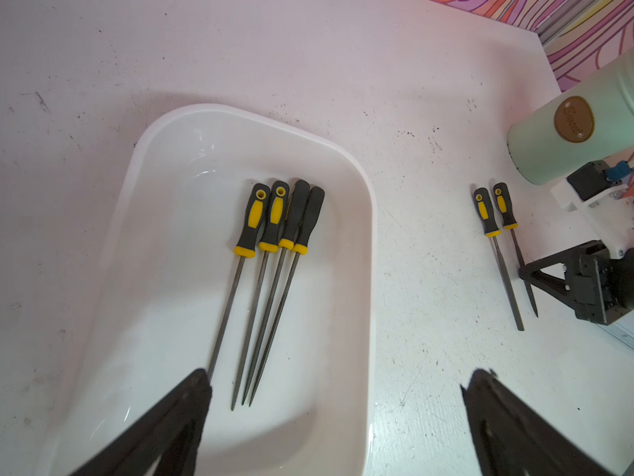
Which one is more distant from the lens: pixel <258, 440> or pixel <470, 149>?
pixel <470, 149>
please estimate depth for pixel <229, 101>
No need to be exact.
Approximately 10 inches.
Determine whether pixel <531, 94> is positioned at a distance of less than 9 inches from the camera. (Y/N)
N.
Which lies at a shorter distance from the camera: pixel <400, 142> or pixel <121, 392>?
It looks like pixel <121, 392> is nearer.
Distance, pixel <121, 392> to pixel <470, 149>? No need to be exact.
Estimated: 18 inches.
